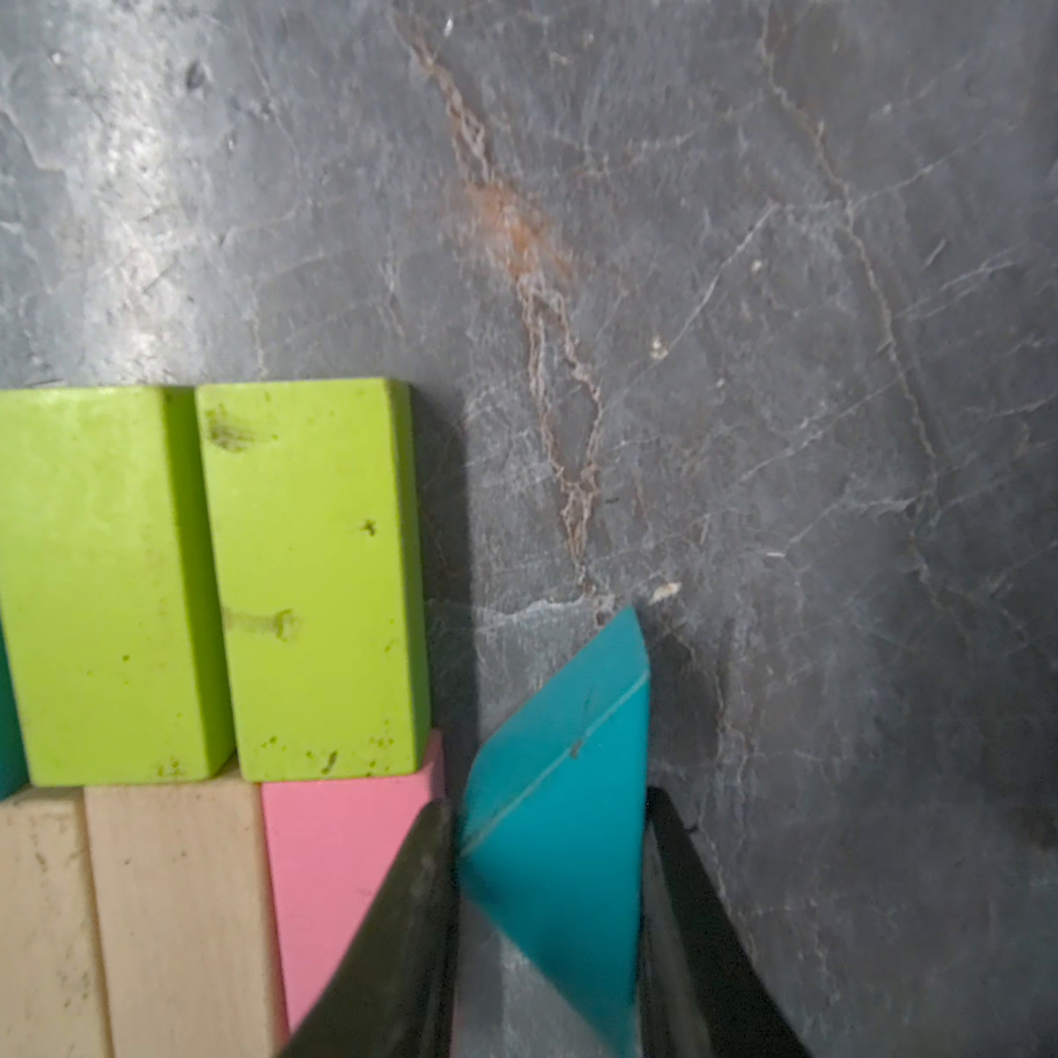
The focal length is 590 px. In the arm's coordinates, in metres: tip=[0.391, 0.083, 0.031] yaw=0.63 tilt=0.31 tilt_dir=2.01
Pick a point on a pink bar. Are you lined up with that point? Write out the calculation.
Pink bar: at (335, 871)
Where the gripper would land: (539, 850)
Offset right in the picture ≈ -0.034 m
Offset up in the picture ≈ -0.008 m
Picture right, in the arm's axes = (cos(yaw), sin(yaw)) = (cos(0.63), sin(0.63)) = (0.808, 0.589)
Picture up, in the arm's axes = (-sin(yaw), cos(yaw)) = (-0.589, 0.808)
Move = offset right × picture right + offset up × picture up = -0.034 × (0.808, 0.589) + (-0.008) × (-0.589, 0.808) = (-0.023, -0.026) m
Target = tip + move = (0.391, 0.083) + (-0.023, -0.026) = (0.368, 0.057) m
Length of the move = √((-0.023)² + (-0.026)²) = 0.035 m
Lined up (within 0.02 m)? 0.035 ≥ 0.02, so no
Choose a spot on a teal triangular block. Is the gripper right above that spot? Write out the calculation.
Teal triangular block: at (563, 825)
Where the gripper would land: (539, 850)
Offset right in the picture ≈ 0.002 m
Offset up in the picture ≈ 0.013 m
Picture right, in the arm's axes = (cos(yaw), sin(yaw)) = (cos(0.63), sin(0.63)) = (0.808, 0.589)
Picture up, in the arm's axes = (-sin(yaw), cos(yaw)) = (-0.589, 0.808)
Move = offset right × picture right + offset up × picture up = 0.002 × (0.808, 0.589) + 0.013 × (-0.589, 0.808) = (-0.006, 0.012) m
Target = tip + move = (0.391, 0.083) + (-0.006, 0.012) = (0.385, 0.095) m
Length of the move = √((-0.006)² + 0.012²) = 0.013 m
Lined up (within 0.02 m)? 0.013 < 0.02, so yes
